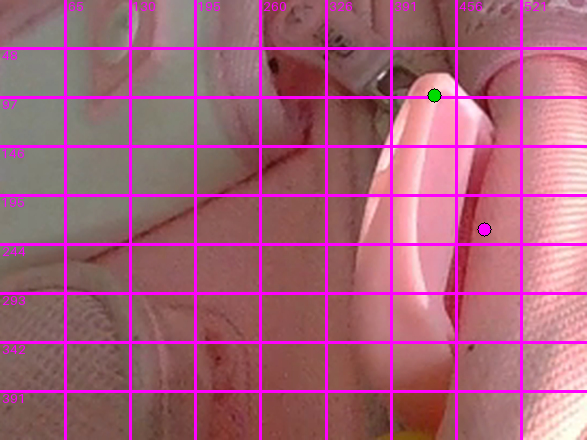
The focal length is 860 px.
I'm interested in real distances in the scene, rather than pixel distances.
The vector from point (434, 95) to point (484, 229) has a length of 0.016 meters.
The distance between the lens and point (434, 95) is 0.094 meters.
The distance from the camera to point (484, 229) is 0.093 meters.
